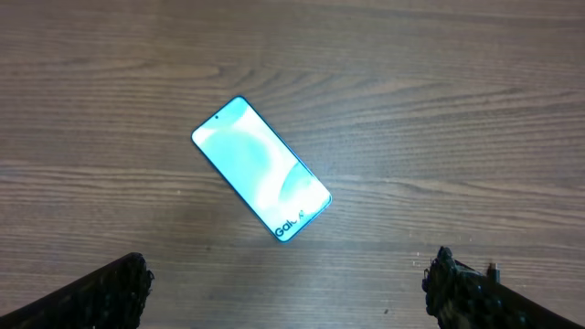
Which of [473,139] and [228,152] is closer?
[228,152]

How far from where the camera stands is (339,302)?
320mm

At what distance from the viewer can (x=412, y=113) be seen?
351mm

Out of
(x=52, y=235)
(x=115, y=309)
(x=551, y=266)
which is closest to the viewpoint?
(x=115, y=309)

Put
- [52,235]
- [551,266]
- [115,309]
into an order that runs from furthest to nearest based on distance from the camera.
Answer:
[551,266] > [52,235] > [115,309]

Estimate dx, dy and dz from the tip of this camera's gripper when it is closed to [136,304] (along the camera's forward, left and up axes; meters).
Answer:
(-0.005, 0.047, -0.009)

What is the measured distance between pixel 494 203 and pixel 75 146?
0.478m

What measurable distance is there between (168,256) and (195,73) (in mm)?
204

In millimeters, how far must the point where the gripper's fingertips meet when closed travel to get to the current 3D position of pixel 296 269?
239

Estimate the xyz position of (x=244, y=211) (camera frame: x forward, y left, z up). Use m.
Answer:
(0.324, 0.053, -0.051)

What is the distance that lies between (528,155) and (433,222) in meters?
0.148

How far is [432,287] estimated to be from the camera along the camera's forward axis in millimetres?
99

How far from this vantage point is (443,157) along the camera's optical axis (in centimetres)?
34.7

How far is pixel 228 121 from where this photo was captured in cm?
32.5

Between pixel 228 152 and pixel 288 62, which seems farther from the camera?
pixel 288 62

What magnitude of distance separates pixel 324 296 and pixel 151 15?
376 millimetres

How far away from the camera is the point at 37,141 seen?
0.318 m

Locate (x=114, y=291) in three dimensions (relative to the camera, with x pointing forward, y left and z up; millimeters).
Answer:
(79, 48, -34)

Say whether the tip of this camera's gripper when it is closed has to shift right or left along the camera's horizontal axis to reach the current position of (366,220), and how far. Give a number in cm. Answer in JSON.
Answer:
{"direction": "right", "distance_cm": 8.3}

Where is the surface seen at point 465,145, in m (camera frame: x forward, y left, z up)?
(0.351, -0.205, 0.023)

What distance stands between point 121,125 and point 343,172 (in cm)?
25.2

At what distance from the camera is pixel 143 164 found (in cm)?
32.2

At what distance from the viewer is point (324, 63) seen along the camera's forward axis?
350 millimetres

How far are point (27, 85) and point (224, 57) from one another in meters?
0.217

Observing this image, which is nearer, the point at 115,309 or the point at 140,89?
the point at 115,309

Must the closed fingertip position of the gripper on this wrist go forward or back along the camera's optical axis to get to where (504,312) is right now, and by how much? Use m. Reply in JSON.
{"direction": "back", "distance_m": 0.030}

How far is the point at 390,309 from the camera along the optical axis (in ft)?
1.058
